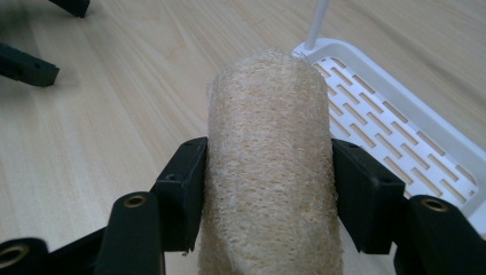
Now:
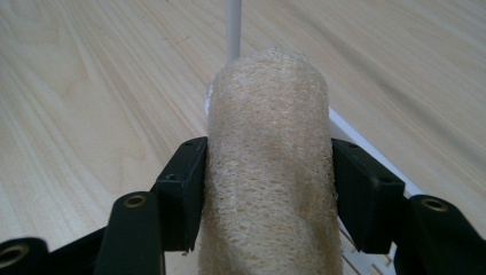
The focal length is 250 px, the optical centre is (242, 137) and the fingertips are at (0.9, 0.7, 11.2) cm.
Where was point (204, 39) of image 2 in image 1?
[277, 22]
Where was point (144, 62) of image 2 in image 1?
[230, 37]
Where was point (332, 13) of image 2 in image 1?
[383, 7]
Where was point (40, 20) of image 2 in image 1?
[145, 1]
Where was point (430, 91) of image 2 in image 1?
[472, 71]
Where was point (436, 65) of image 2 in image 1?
[477, 52]
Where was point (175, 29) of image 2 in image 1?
[252, 13]
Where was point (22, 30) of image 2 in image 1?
[131, 9]
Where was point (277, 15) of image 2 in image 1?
[337, 7]
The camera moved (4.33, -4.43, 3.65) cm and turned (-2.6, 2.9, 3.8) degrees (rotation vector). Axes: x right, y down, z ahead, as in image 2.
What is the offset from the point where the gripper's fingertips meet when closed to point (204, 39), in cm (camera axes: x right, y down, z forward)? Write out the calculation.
Same point in image 1: (277, 22)
Lens distortion: small
Without the rotation = (277, 22) rotated by (2.6, -2.9, -3.8) degrees = (257, 7)
Shift in x = 257 - 204 = 53 px
Pixels from centre = 257 - 242 = 15 px
Depth = (focal length · move right - pixels from centre · move ahead) / shift = (250 · 4.33 - 15 · 3.65) / 53 = (1082.5 - 54.75) / 53 = 1027.75 / 53 = 19.4 cm
Right of the camera = (x - centre x) · depth / focal length = (204 - 242) · 19.4 / 250 = -2.9 cm
Down from the camera = (y - centre y) · depth / focal length = (39 - 137) · 19.4 / 250 = -7.6 cm
From the fingertips = (right, down, depth) - fingertips = (-2.9, -7.6, 19.4) - (0.9, 0.7, 11.2) = (-3.8, -8.3, 8.2) cm
If I closed now, would that point be between the fingertips? no
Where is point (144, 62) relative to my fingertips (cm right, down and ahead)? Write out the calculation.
Same point in image 1: (230, 37)
Lens distortion: small
Without the rotation = (230, 37) rotated by (2.6, -2.9, -3.8) degrees = (210, 25)
Shift in x = 210 - 144 = 66 px
Pixels from centre = 210 - 242 = -32 px
Depth = (focal length · move right - pixels from centre · move ahead) / shift = (250 · 4.33 - (-32) · 3.65) / 66 = (1082.5 - (-116.8)) / 66 = 1199.3 / 66 = 18.2 cm
Right of the camera = (x - centre x) · depth / focal length = (144 - 242) · 18.2 / 250 = -7.1 cm
Down from the camera = (y - centre y) · depth / focal length = (62 - 137) · 18.2 / 250 = -5.5 cm
From the fingertips = (right, down, depth) - fingertips = (-7.1, -5.5, 18.2) - (0.9, 0.7, 11.2) = (-8.0, -6.2, 7.0) cm
If I closed now, would that point be between the fingertips? no
